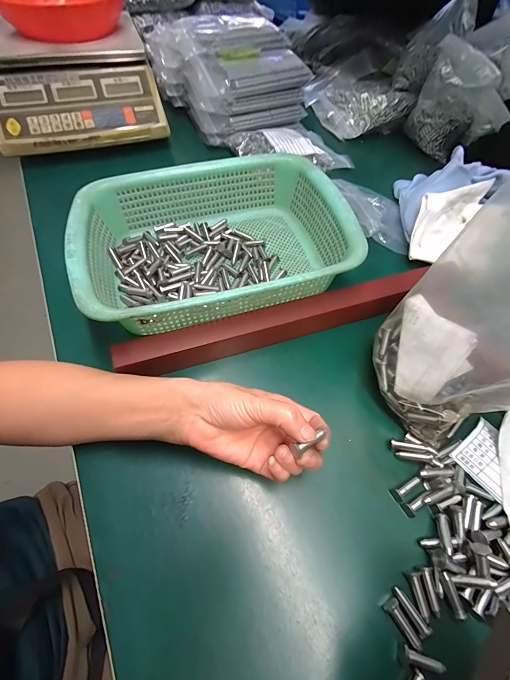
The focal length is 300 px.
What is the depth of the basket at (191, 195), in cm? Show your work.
Opposite edges: (66, 269), (356, 217)
Real size ≈ 34.3 cm
Size in pixels = √((356 − 66)² + (269 − 217)²) = 295 px
Distance from the camera = focal length × real size / size in pixels = 300 × 34.3 / 295 = 34.9 cm
